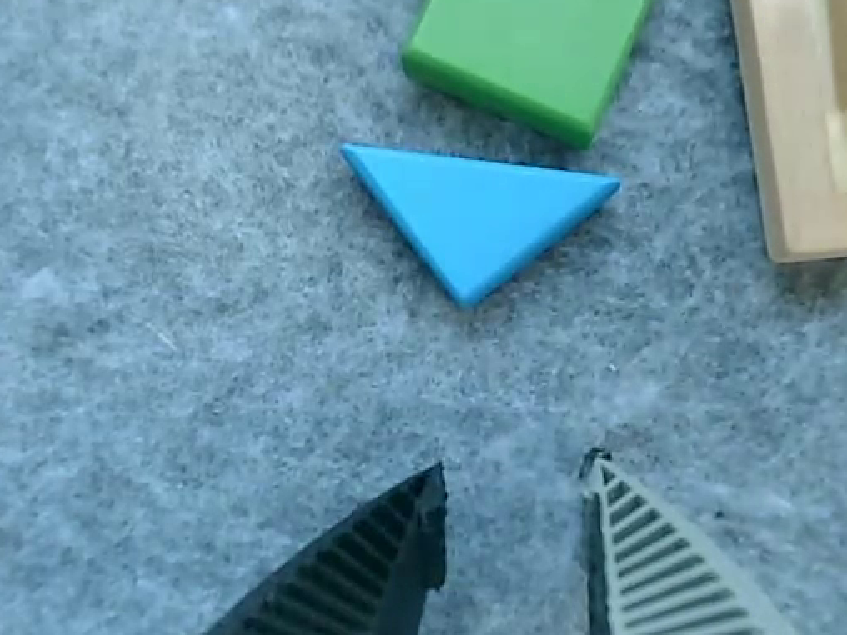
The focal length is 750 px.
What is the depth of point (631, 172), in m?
0.130
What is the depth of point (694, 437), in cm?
12.7
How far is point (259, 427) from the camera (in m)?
0.127
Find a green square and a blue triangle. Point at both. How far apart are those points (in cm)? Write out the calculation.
Green square: pixel (531, 50), depth: about 12.2 cm
Blue triangle: pixel (476, 219), depth: about 12.2 cm
Offset in the image plane: about 2.8 cm
Depth offset = 12.2 - 12.2 = 0.0 cm
Total distance = sqrt(offset in the image plane^2 + depth offset^2) = sqrt(2.8^2 + 0.0^2) = 2.8 cm
